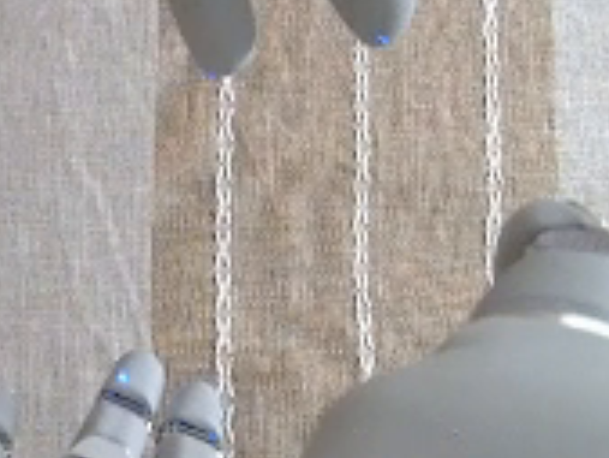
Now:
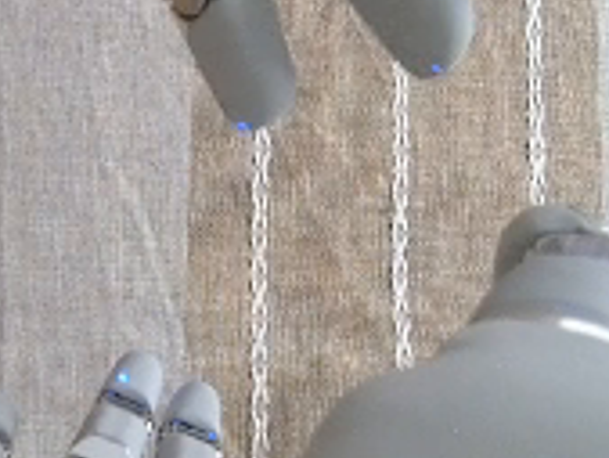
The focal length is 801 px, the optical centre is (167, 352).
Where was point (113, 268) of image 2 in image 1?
[78, 264]
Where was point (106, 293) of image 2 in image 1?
[70, 290]
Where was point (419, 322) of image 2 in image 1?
[383, 314]
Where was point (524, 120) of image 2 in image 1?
[480, 117]
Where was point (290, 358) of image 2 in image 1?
[253, 351]
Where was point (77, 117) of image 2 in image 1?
[41, 112]
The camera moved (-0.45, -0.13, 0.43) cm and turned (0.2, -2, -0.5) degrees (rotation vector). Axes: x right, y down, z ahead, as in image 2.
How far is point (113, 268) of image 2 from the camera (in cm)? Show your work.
Same point in image 1: (78, 264)
Lens distortion: small, but non-square pixels can throw off triangulation
Depth ≈ 58.7 cm
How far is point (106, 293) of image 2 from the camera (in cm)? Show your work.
Same point in image 1: (70, 290)
Lens distortion: small
Without the rotation = (70, 290) rotated by (-0.2, 2, 0.5) degrees = (99, 292)
Shift in x = 99 - 106 = -7 px, too small to triangulate
Depth ≈ 58.4 cm
